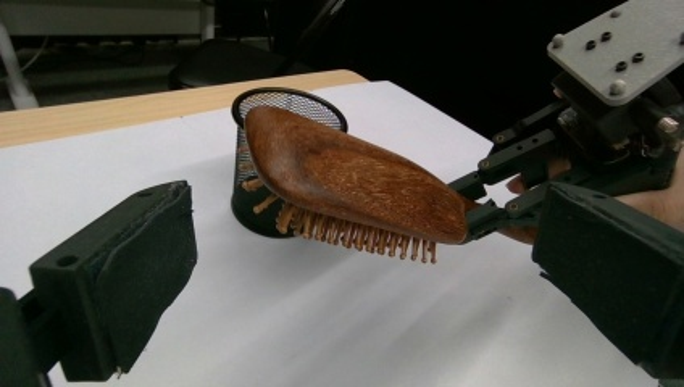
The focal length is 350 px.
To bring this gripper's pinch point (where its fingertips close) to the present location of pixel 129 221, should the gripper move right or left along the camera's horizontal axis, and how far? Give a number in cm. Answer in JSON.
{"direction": "left", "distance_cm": 5.2}

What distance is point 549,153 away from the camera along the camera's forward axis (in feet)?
0.746

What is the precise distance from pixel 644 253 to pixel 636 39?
0.149m

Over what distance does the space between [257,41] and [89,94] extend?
111.4 cm

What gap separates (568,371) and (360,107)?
16.25 inches

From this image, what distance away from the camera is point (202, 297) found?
24.8 cm

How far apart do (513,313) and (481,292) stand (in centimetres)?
3.1

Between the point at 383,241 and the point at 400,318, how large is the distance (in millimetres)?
123

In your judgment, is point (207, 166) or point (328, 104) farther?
point (207, 166)

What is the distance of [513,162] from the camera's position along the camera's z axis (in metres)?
0.234

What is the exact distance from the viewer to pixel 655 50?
0.154m

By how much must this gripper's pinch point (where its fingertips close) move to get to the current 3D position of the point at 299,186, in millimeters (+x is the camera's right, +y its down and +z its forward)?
(-28, -5, 39)

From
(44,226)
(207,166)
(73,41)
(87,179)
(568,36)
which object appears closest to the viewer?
(568,36)

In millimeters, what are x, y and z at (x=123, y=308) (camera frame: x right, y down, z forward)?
(-41, 21, 65)

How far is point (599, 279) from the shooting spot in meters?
0.074

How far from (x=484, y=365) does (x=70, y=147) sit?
40.9cm

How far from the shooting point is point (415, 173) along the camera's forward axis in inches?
7.69

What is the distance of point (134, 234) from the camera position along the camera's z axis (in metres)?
0.068

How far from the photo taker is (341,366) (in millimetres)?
236

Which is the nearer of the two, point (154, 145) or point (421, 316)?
point (421, 316)

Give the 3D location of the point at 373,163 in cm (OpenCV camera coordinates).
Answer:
(1.6, -1.6, 18.2)

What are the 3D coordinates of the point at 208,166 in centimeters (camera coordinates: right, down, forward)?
(-13.5, -2.7, 35.4)

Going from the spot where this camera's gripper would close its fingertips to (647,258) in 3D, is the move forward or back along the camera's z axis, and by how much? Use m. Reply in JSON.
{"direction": "back", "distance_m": 0.047}

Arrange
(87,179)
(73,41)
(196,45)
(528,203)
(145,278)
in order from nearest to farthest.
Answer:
(145,278)
(528,203)
(87,179)
(73,41)
(196,45)

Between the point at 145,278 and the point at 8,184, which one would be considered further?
the point at 8,184

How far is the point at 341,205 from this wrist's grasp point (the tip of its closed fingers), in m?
0.047

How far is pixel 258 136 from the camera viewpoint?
0.159 meters
